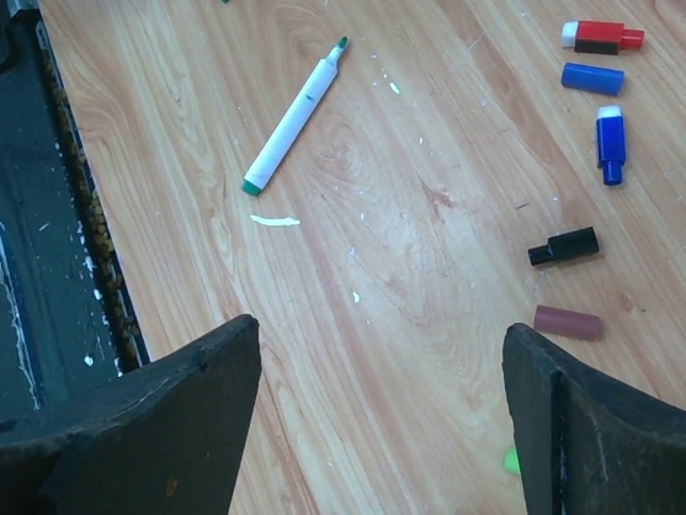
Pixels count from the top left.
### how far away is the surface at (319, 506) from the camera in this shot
I'd estimate 11.1 in.

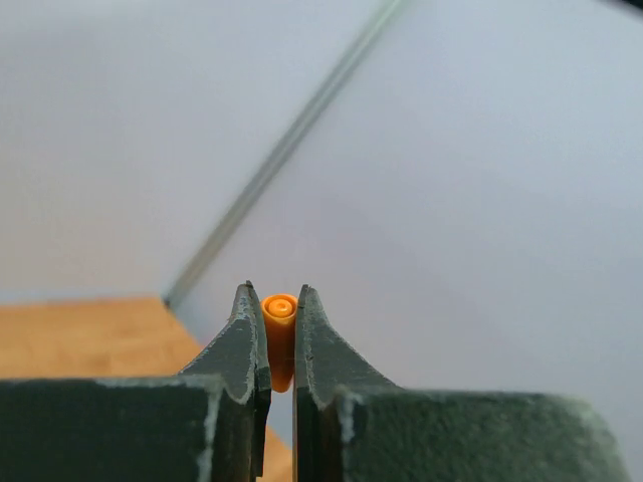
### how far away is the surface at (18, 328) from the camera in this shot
I'd estimate 22.7 in.

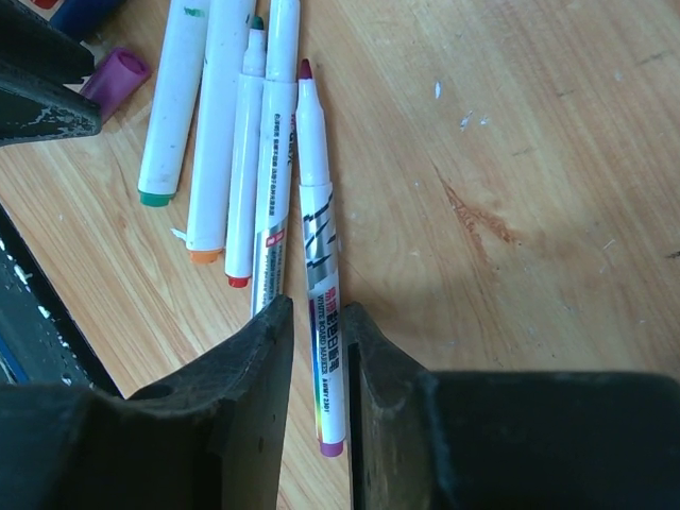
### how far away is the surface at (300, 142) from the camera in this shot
I'd estimate 5.2 in.

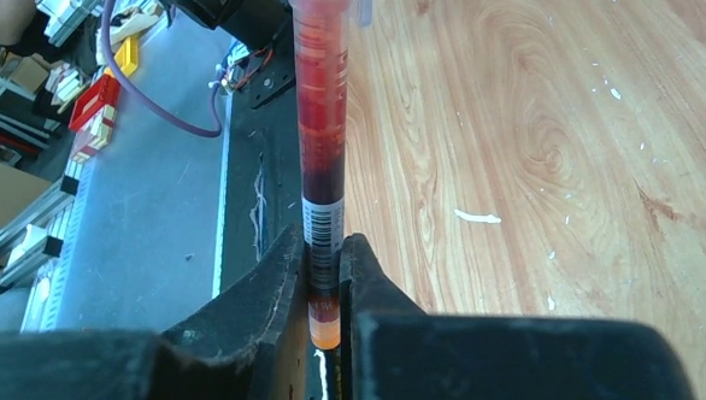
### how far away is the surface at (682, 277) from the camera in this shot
I'd estimate 9.4 in.

